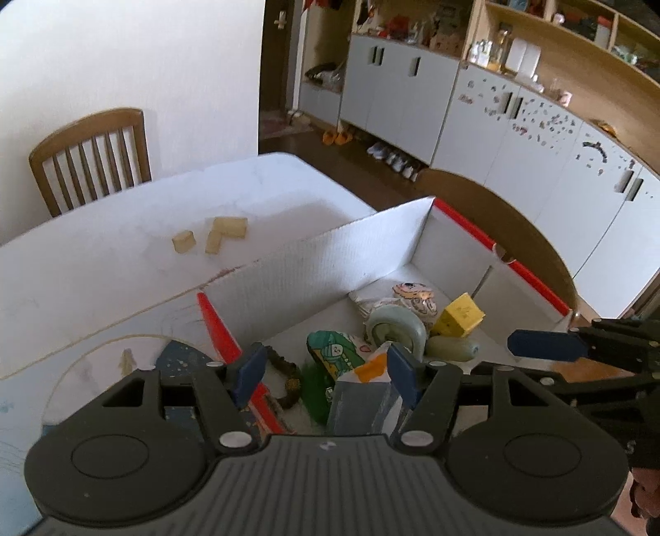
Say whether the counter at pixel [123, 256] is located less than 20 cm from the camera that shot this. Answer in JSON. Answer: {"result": false}
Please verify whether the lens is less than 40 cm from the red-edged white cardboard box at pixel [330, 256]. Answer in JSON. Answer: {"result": true}
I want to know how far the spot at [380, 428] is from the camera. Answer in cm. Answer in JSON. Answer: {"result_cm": 20.5}
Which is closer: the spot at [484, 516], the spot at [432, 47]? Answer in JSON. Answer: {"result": "spot at [484, 516]"}
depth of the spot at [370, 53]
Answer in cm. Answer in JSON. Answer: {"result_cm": 190.0}
